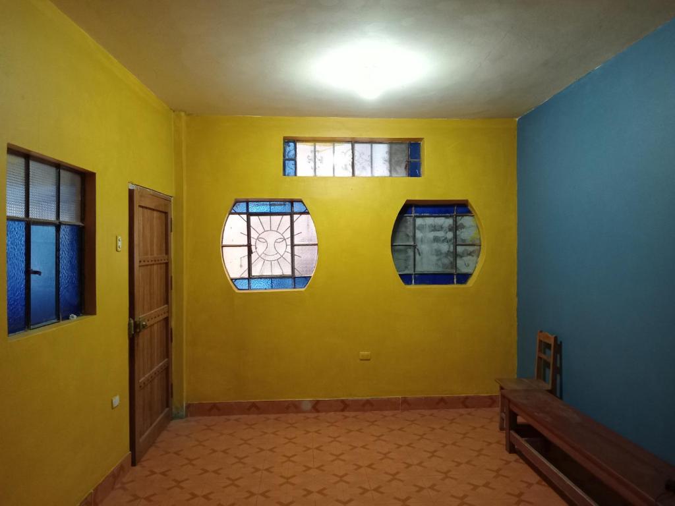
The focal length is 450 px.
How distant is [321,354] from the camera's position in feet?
14.7

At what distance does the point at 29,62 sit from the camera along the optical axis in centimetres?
219

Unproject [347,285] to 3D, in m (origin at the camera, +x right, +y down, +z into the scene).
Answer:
(0.09, 0.32, 4.48)

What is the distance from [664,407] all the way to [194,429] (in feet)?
11.7

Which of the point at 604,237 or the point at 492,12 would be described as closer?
the point at 492,12

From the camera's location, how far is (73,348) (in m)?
2.59

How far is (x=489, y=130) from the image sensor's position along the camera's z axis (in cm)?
456

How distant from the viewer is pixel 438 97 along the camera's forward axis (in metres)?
3.88

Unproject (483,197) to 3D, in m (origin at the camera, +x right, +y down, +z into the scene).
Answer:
(1.47, -0.56, 4.57)

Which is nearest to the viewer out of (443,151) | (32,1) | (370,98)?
(32,1)

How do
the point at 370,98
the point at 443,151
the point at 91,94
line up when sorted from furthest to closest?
the point at 443,151
the point at 370,98
the point at 91,94

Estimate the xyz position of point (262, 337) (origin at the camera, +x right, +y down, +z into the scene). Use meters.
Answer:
(-0.74, 0.82, 4.43)

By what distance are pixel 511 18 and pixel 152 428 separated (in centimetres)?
393

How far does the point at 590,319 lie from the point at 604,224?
0.72 meters

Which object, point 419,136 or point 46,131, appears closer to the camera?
point 46,131

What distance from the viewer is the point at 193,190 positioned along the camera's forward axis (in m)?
4.35

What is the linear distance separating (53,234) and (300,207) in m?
2.43

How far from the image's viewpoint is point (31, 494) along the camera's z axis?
2.19 meters

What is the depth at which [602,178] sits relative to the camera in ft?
10.6

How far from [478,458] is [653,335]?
1.53 m

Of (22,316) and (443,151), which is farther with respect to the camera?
(443,151)

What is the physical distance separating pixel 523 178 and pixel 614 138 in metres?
1.36

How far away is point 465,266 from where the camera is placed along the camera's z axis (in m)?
4.71
